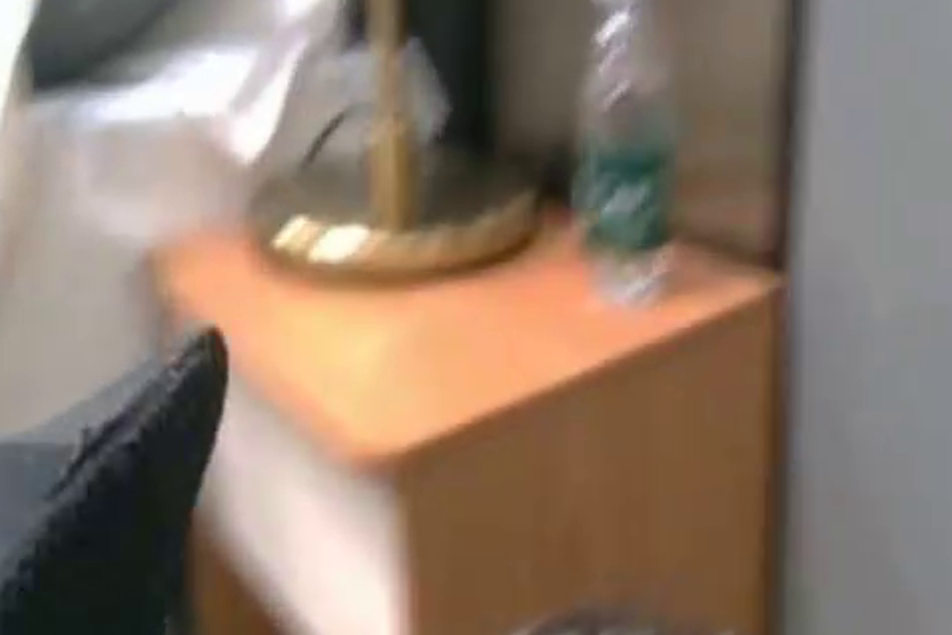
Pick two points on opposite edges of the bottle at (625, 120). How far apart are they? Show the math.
Real size ≈ 6.5 cm
Edge pixels: (582, 119), (676, 123)
Size in pixels = √((676 − 582)² + (123 − 119)²) = 94 px
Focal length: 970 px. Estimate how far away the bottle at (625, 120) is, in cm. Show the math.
Depth = focal length × real size ÷ size in pixels = 970 × 6.5 ÷ 94 = 67.1 cm
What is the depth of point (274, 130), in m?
0.821
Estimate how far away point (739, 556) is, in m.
0.741
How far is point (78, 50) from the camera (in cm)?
76.6
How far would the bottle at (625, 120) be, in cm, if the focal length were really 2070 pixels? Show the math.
Depth = focal length × real size ÷ size in pixels = 2070 × 6.5 ÷ 94 = 143.1 cm
